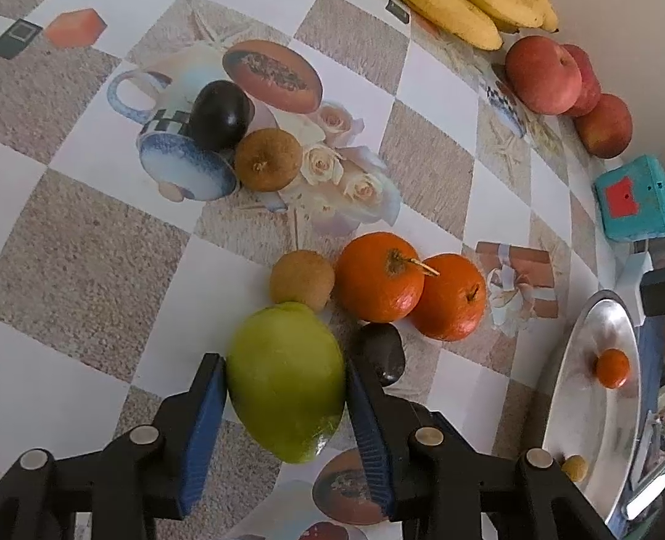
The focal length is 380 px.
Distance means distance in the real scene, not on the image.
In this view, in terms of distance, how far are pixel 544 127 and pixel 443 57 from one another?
0.450 feet

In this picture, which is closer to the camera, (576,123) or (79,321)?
(79,321)

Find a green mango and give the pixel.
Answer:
[286, 383]

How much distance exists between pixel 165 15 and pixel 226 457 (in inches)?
8.03

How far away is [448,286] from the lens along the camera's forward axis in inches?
6.14

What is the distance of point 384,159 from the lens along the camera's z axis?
0.190m

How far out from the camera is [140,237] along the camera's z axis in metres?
0.127

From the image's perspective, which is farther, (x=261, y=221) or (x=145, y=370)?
(x=261, y=221)

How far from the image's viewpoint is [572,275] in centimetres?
27.2

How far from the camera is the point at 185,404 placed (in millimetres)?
88

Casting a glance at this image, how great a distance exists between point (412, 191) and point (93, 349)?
0.543ft

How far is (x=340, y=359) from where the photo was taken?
119mm

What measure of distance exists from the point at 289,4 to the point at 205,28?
57 mm

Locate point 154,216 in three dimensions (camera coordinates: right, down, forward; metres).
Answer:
(-0.067, -0.020, 0.131)

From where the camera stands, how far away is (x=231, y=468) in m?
0.128

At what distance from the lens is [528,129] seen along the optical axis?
0.278m

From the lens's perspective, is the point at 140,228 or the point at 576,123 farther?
the point at 576,123

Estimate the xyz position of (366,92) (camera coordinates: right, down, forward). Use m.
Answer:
(0.021, -0.097, 0.192)
